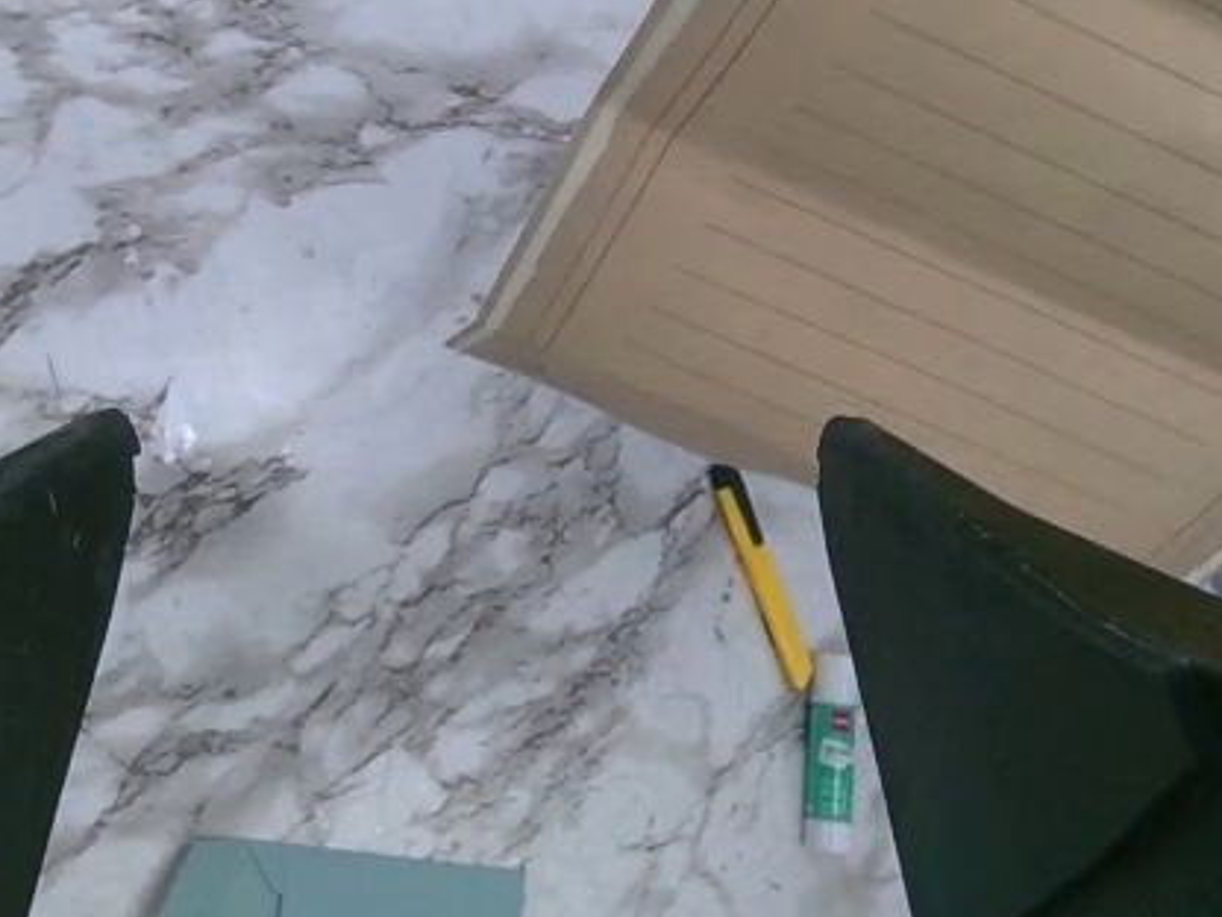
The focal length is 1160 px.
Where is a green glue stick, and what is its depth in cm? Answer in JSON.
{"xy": [832, 824], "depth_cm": 48.6}
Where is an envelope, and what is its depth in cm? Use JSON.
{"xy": [259, 912], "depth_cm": 36.6}
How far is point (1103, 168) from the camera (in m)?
0.208
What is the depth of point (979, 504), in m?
0.112
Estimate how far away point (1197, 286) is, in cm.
22.4
